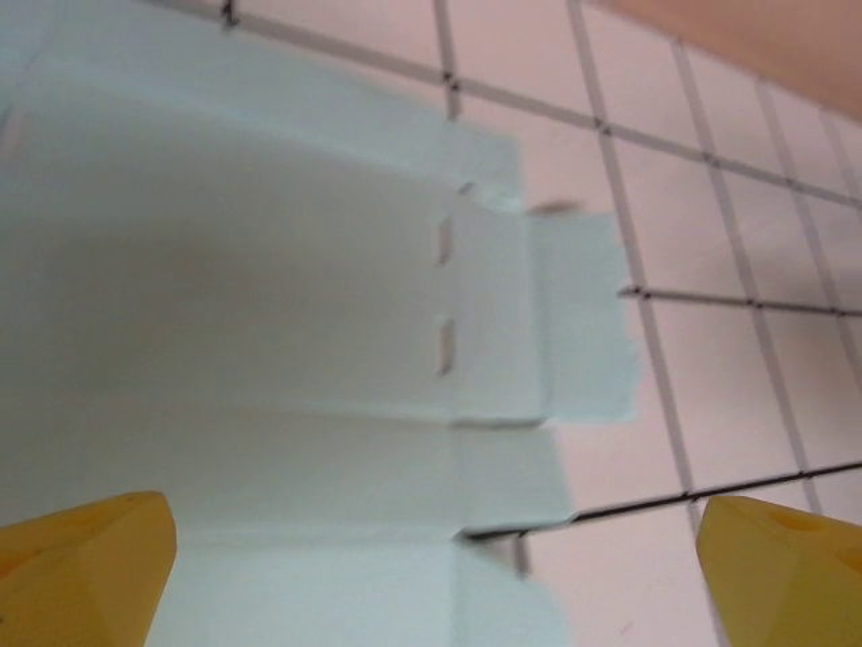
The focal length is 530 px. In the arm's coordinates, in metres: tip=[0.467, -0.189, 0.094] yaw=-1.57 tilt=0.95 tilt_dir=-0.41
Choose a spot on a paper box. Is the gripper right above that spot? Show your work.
Paper box: at (271, 310)
Spot straight below the gripper: (301, 528)
Error right in the image: about -0.017 m
Error up in the image: about 0.068 m
Image right, in the arm's axes = (cos(yaw), sin(yaw)) = (cos(-1.57), sin(-1.57)) = (0.001, -1.000)
Image up, in the arm's axes = (-sin(yaw), cos(yaw)) = (1.000, 0.001)
Move = error right * image right + error up * image up = -0.017 * (0.001, -1.000) + 0.068 * (1.000, 0.001) = (0.068, 0.017) m
Target = tip + move = (0.467, -0.189) + (0.068, 0.017) = (0.535, -0.172) m
Distance to move = sqrt(0.068^2 + 0.017^2) = 0.070 m
Lined up (within 0.02 m)? 0.070 >= 0.02, so no
